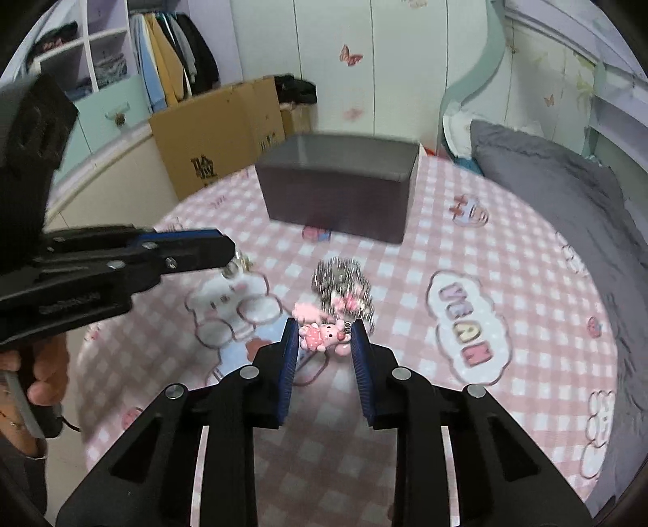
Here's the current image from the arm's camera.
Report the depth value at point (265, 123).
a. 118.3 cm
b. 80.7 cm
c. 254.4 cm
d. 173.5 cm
b
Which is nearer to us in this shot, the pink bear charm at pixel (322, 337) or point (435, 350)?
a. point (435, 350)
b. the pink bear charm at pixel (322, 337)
b
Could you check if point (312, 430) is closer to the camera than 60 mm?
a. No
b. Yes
a
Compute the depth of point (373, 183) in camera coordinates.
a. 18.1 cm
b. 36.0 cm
a
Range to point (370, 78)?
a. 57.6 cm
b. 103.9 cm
b
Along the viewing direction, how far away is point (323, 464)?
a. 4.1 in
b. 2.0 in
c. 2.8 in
a
